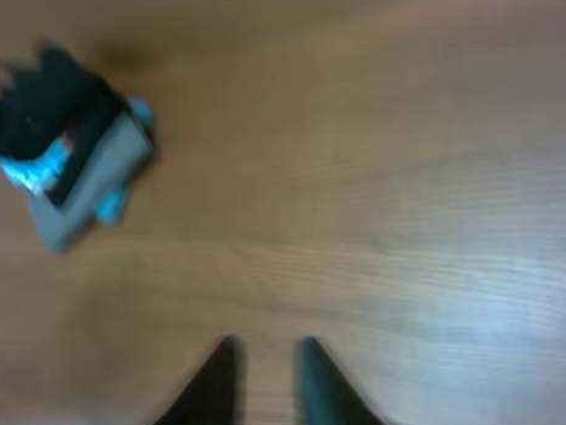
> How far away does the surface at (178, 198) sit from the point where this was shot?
Approx. 0.647 m
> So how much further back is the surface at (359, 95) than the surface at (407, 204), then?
Approx. 0.085 m
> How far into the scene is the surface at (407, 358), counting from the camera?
Approx. 0.405 m
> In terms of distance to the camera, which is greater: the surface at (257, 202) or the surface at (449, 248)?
The surface at (257, 202)
